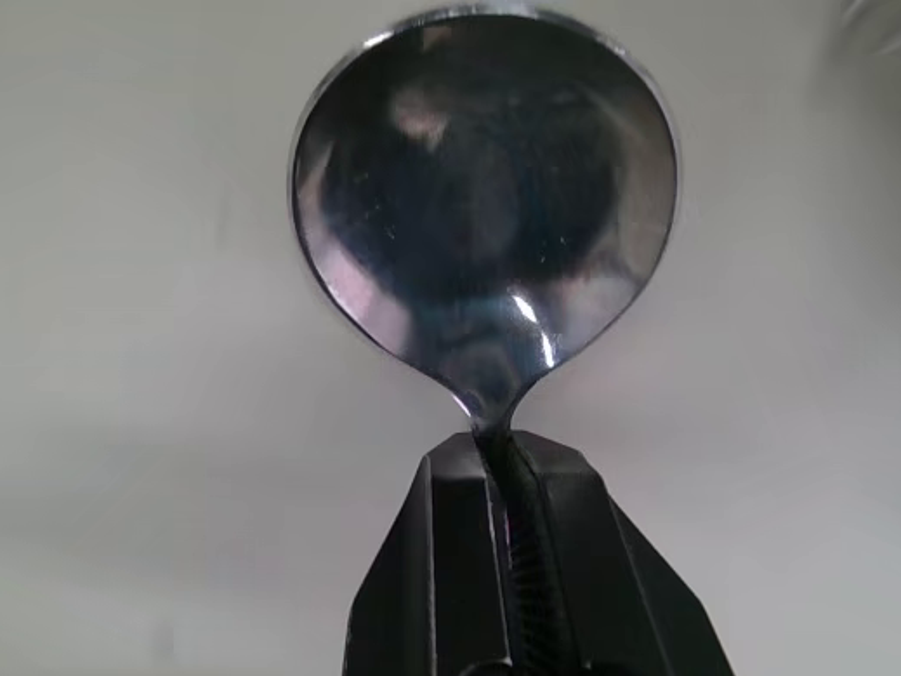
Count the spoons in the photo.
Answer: One spoon.
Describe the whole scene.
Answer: A pair of black gripper jaws at the bottom of the view holds a shiny metal utensil with its rounded end pointing up. Behind it is a plain, pale grey surface, with a blurry greyish shape at the top right corner.
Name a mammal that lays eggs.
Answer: The platypus is a mammal that lays eggs.
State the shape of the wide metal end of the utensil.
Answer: Round, narrowing towards the handle.
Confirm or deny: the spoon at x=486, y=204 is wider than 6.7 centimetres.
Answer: no
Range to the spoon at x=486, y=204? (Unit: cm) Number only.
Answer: 8.7
